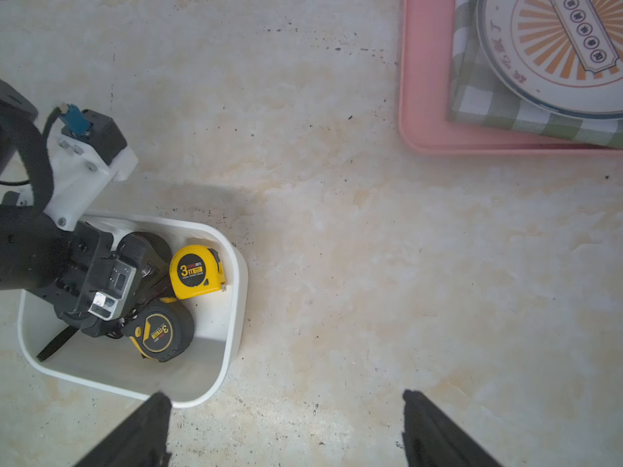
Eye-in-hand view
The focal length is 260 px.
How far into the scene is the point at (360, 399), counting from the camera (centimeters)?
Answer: I'd say 28 cm.
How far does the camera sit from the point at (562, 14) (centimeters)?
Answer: Its depth is about 27 cm.
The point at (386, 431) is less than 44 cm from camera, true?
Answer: yes
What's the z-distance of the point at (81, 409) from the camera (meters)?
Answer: Looks like 0.30 m.
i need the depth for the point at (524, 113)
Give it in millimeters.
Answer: It's roughly 265 mm from the lens.
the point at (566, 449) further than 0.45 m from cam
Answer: no
